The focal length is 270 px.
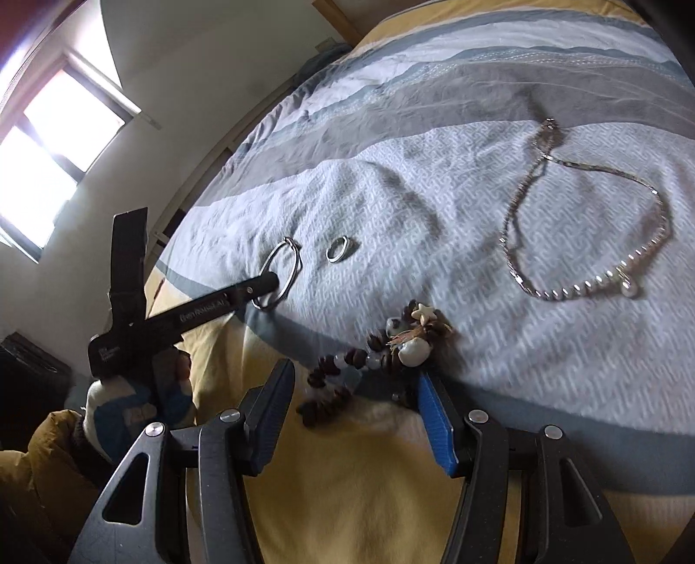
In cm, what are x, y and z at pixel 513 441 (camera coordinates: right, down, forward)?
(4.8, 4.4, 6.2)

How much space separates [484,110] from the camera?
0.157 m

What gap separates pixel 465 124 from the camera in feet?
0.532

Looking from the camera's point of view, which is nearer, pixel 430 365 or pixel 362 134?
pixel 430 365

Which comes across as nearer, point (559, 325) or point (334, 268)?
point (559, 325)

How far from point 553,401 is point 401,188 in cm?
15.2

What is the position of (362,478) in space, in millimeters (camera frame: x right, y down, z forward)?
(4, 76, 92)

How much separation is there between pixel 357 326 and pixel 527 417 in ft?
0.295

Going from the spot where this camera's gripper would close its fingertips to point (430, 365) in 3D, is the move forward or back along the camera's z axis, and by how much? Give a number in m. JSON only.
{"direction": "back", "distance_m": 0.027}

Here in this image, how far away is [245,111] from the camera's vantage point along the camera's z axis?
4.090ft

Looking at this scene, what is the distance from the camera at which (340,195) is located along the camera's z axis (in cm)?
20.5

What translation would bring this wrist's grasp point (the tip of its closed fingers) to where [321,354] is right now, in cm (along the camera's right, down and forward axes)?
(-1.9, -0.5, 1.1)

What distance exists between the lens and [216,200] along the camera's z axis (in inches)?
21.25

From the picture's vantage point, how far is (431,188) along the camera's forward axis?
0.152 meters

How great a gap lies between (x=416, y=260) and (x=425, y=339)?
4.6cm

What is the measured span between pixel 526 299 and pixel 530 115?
148 mm

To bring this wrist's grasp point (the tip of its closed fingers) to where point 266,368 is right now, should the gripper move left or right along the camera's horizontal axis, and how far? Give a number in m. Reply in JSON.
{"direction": "left", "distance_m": 0.057}

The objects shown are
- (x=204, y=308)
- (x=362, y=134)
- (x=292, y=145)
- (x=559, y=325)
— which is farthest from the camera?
(x=292, y=145)

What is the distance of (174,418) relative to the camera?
15.3 cm

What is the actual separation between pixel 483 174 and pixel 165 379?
252mm

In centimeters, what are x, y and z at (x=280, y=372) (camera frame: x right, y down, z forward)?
(-2.9, 3.0, 10.0)

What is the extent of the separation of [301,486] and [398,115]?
317 millimetres

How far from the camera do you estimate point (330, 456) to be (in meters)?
0.106

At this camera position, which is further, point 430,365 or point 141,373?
point 141,373

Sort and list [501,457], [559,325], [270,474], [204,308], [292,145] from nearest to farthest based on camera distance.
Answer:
[501,457]
[559,325]
[270,474]
[204,308]
[292,145]

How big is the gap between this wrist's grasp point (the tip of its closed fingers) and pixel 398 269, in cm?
5.5

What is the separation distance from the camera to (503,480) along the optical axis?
4.6 centimetres
